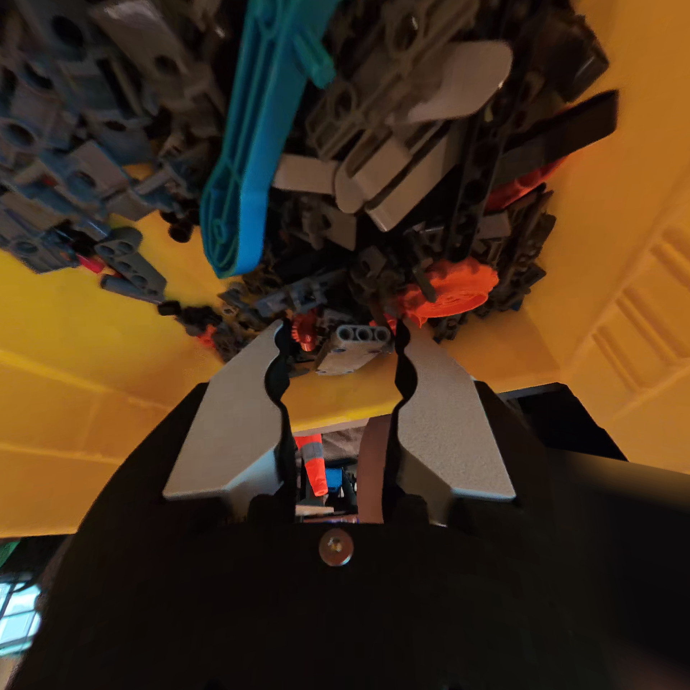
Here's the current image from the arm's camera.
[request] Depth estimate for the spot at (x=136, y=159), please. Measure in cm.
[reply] Somewhere near 8.4 cm.
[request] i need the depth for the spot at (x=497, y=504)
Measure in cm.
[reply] Roughly 6.0 cm from the viewpoint.
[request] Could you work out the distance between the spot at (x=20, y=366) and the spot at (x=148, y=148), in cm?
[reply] Roughly 8.6 cm.
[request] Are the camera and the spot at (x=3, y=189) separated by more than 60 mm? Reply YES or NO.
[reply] YES
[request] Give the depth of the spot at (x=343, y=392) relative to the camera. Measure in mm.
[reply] Looks like 184 mm.
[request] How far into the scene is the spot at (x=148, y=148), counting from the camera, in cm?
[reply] About 8.1 cm.
